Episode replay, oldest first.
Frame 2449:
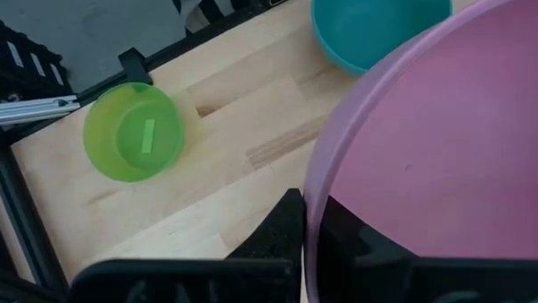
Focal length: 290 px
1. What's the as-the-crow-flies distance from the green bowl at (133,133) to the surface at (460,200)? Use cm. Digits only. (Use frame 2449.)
36.9
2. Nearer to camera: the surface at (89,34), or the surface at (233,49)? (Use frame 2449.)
surface at (233,49)
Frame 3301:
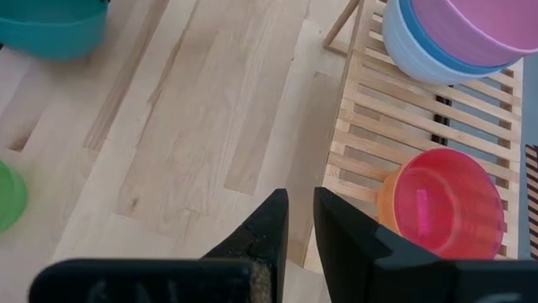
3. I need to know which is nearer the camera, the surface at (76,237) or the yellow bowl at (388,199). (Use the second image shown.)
yellow bowl at (388,199)
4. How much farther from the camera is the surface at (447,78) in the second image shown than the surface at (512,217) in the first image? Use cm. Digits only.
15.5
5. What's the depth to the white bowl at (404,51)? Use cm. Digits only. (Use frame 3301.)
30.2
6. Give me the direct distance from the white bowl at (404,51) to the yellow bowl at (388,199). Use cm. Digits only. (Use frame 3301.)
15.5
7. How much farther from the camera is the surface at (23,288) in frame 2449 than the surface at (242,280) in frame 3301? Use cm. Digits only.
29.2
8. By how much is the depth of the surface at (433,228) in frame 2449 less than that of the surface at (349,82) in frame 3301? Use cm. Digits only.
20.3
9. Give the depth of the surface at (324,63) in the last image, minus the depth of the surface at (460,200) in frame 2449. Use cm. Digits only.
39.7
